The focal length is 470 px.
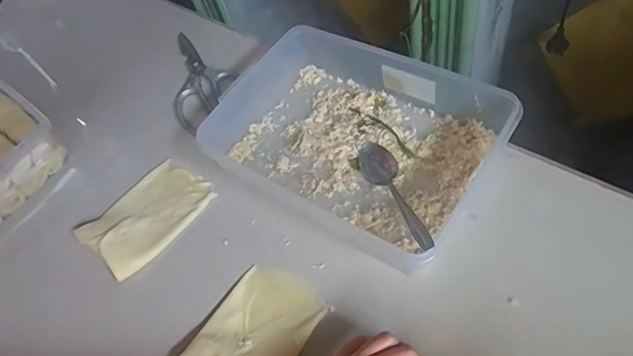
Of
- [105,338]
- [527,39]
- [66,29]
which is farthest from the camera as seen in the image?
[66,29]

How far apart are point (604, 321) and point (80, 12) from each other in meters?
1.19

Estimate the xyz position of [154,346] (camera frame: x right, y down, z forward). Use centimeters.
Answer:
(-14.9, 15.5, 43.6)

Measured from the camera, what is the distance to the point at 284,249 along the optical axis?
1.540 feet

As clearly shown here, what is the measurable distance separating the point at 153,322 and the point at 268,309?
112mm

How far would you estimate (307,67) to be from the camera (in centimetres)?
58.5

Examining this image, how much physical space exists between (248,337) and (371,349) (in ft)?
0.41

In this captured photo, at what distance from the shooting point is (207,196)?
52.1 centimetres

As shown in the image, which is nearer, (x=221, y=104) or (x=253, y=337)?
(x=253, y=337)

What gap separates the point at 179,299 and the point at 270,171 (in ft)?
0.53

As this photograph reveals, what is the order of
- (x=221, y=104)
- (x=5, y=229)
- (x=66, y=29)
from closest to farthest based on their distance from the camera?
(x=221, y=104), (x=5, y=229), (x=66, y=29)

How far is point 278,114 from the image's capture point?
1.864 ft

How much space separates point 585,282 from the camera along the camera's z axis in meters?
0.40

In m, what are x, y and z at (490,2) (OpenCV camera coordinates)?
(0.283, -0.285, 0.767)

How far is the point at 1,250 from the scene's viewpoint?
0.57m

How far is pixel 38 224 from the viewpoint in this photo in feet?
1.93

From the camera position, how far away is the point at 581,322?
0.39m

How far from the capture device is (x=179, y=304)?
0.46 m

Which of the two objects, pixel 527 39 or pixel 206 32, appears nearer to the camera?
pixel 206 32

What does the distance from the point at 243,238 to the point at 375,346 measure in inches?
7.50

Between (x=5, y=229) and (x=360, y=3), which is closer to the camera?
(x=5, y=229)

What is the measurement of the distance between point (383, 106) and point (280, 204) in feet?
0.53

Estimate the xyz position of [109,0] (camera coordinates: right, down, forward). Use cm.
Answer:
(-49.1, -42.2, 112.2)
